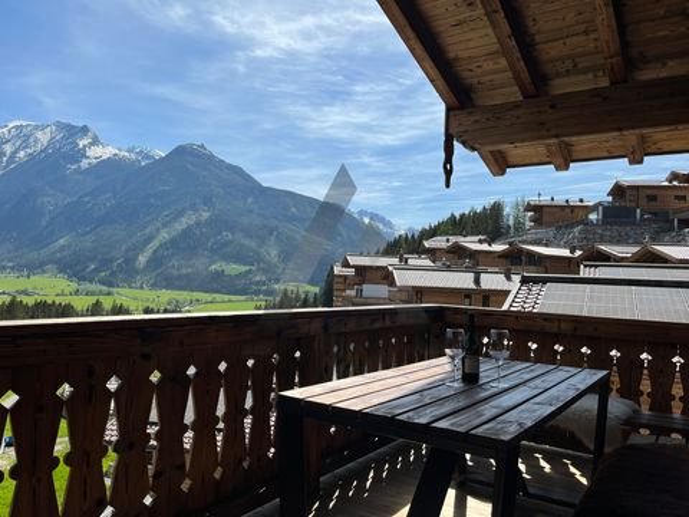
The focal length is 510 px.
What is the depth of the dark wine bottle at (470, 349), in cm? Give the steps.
Endpoints: (470, 313), (470, 385)
Real size: about 31.2 cm
Apparent size = 385 - 313 = 72 px
Depth = focal length * real size / apparent size = 510 * 31.2 / 72 = 221.0 cm
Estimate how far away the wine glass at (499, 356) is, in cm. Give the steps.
Endpoints: (501, 329), (498, 382)
Real size: about 24.8 cm
Apparent size = sqrt((501 - 498)^2 + (382 - 329)^2) = 53 px
Depth = focal length * real size / apparent size = 510 * 24.8 / 53 = 238.6 cm
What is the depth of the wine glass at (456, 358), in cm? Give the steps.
Endpoints: (455, 328), (453, 381)
Real size: about 24.3 cm
Apparent size = sqrt((455 - 453)^2 + (381 - 328)^2) = 53 px
Depth = focal length * real size / apparent size = 510 * 24.3 / 53 = 233.8 cm
